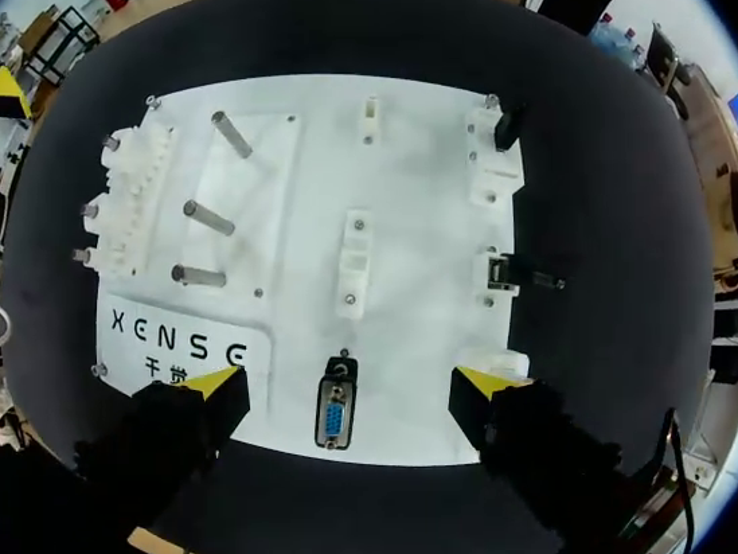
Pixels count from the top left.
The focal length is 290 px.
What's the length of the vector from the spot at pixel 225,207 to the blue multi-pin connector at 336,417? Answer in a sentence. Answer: That's roughly 132 mm.
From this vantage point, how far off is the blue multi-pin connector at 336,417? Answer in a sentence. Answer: The blue multi-pin connector at 336,417 sits about 106 mm away.
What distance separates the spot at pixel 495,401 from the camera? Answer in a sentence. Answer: Its depth is about 69 mm.
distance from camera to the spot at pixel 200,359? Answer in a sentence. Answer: It's about 147 mm away.
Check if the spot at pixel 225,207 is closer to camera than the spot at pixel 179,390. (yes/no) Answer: no
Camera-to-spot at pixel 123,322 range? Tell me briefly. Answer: Somewhere near 148 mm.
